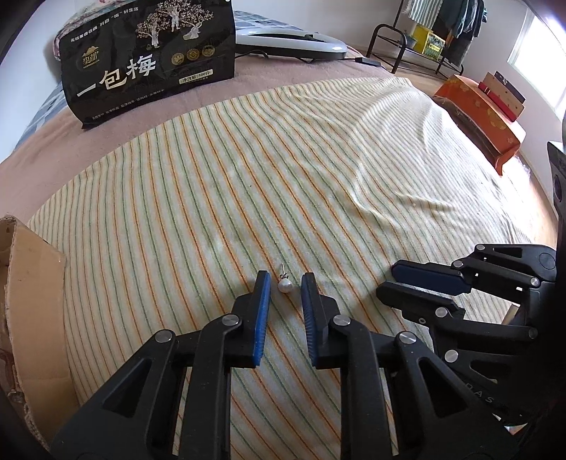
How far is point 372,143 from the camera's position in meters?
0.20

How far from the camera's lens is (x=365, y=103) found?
0.768 ft

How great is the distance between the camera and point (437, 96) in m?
1.09

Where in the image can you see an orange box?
[481, 113]

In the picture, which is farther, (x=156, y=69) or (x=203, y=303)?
(x=156, y=69)

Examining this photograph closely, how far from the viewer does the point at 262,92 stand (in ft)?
0.72

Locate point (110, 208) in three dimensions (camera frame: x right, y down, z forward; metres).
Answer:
(-0.138, -0.012, 0.133)

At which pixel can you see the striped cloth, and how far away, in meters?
[283, 170], 0.165 meters

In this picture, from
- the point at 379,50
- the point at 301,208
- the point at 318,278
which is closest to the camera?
the point at 318,278

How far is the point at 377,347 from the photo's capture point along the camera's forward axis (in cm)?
6.6

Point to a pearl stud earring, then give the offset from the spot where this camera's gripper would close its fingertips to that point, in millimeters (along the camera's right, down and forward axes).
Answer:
(285, 285), offset (1, 1, -9)

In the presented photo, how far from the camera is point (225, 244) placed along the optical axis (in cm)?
13.3

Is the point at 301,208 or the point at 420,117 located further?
the point at 420,117

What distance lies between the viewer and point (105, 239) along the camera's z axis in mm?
121

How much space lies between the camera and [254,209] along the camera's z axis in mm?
147

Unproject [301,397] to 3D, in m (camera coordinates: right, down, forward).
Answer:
(0.010, 0.098, 0.094)

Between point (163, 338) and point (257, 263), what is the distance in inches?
2.95

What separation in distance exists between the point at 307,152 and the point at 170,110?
0.544 ft

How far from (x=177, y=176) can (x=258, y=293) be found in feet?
0.38

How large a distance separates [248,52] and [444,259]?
1.324ft
